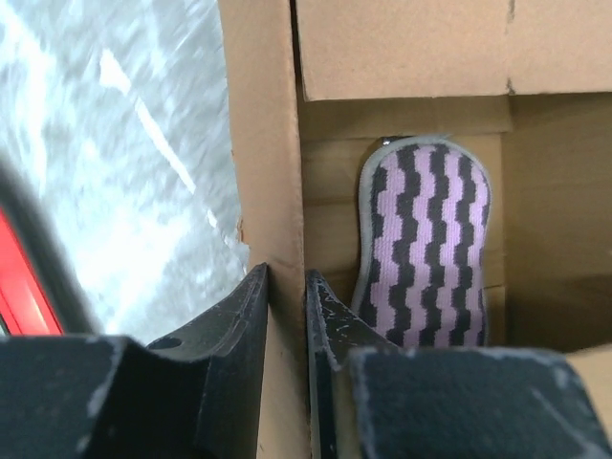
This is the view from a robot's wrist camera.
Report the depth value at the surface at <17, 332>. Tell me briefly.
Roughly 196 millimeters.
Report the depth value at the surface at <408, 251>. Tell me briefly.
Roughly 211 millimeters.
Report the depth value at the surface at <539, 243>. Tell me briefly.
Roughly 224 millimeters.
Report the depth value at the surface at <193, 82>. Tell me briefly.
Roughly 228 millimeters.
